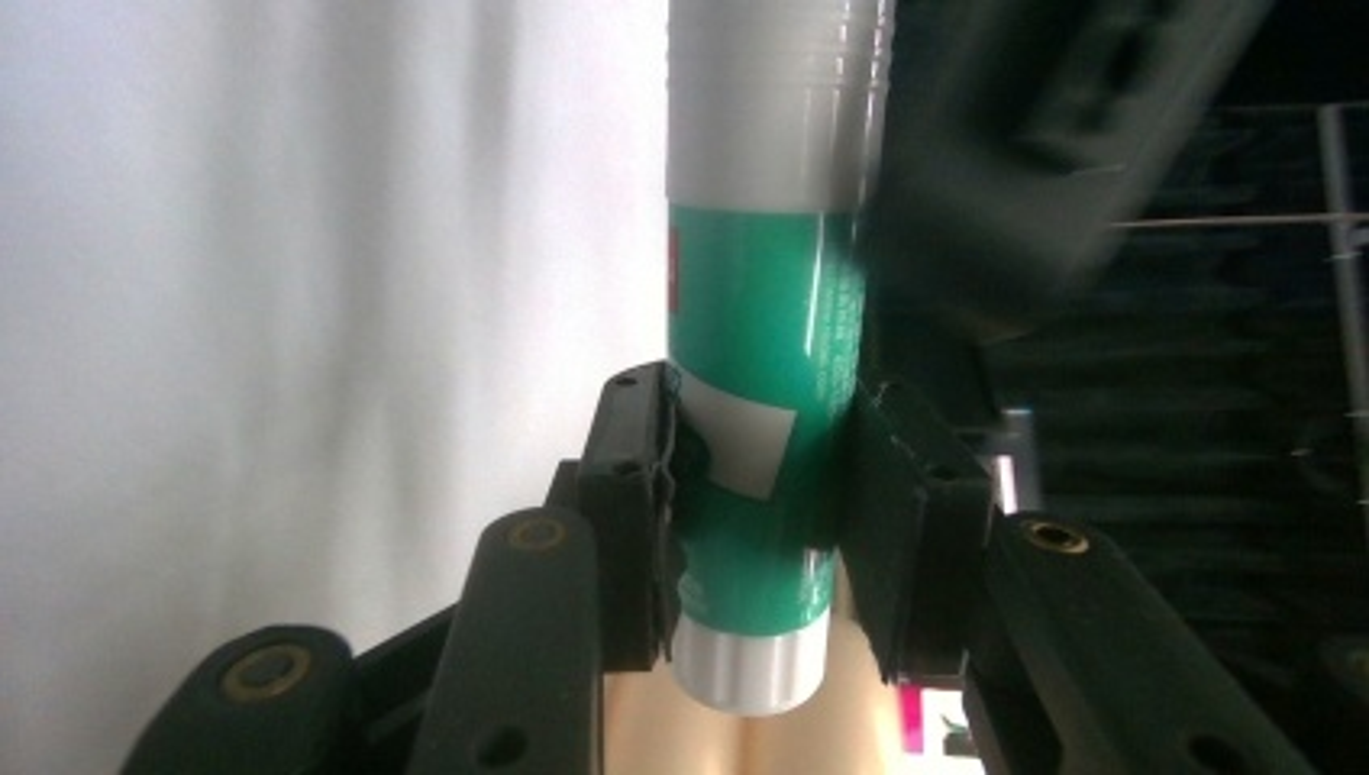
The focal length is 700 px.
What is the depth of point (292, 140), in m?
0.11
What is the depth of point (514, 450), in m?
0.20
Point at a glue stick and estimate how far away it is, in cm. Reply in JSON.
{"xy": [776, 59], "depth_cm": 7.4}
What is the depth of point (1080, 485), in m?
2.19
